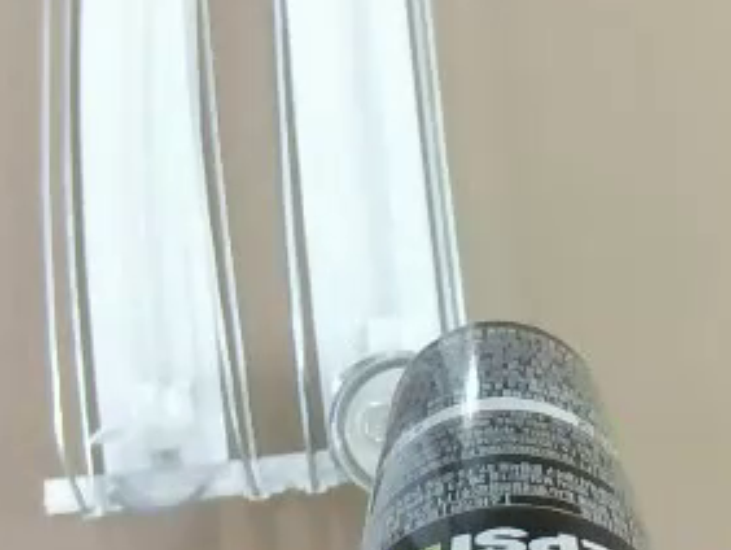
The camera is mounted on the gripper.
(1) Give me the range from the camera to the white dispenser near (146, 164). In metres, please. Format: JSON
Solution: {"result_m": 0.492}
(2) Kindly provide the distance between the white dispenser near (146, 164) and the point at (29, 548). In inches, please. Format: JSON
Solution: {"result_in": 8.4}
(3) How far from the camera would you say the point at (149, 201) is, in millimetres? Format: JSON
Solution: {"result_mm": 490}
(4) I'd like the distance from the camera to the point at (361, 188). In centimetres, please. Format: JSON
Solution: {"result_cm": 49.1}
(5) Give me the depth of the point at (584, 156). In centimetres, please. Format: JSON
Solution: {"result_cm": 50.5}
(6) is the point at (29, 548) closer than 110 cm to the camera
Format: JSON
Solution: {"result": true}
